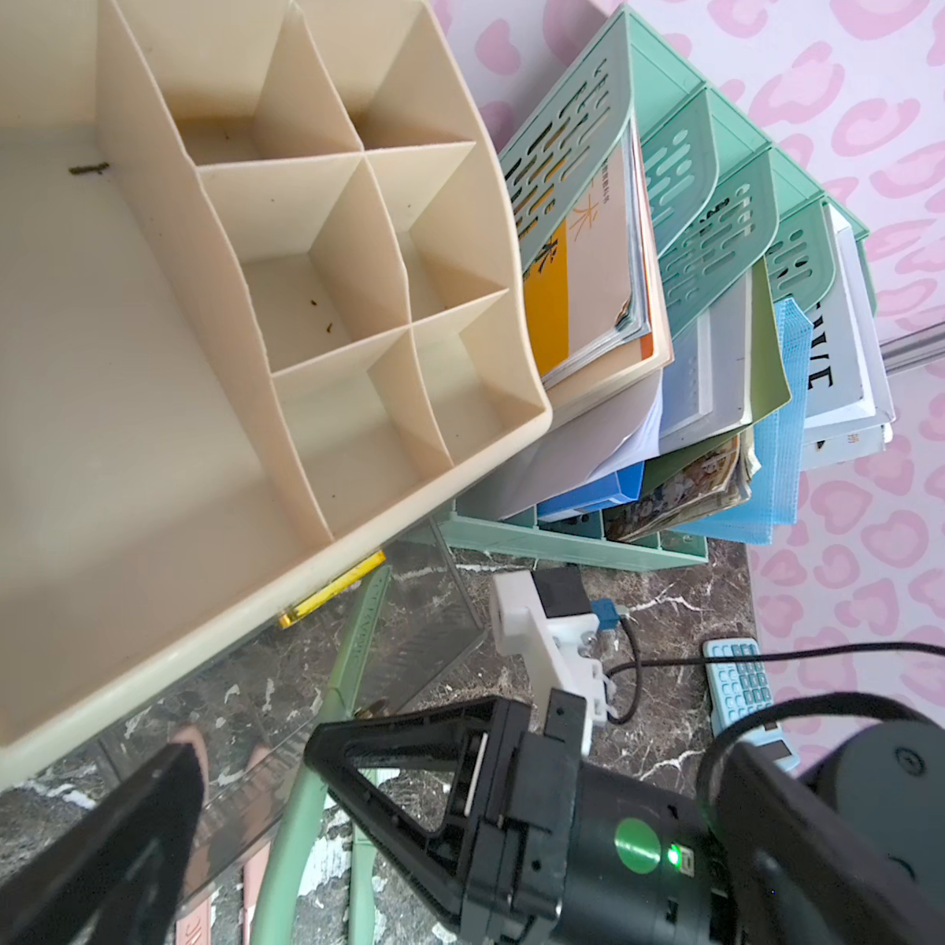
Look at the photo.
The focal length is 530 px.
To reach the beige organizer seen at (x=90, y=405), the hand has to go left.
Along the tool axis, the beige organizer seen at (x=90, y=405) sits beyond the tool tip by 8 cm.
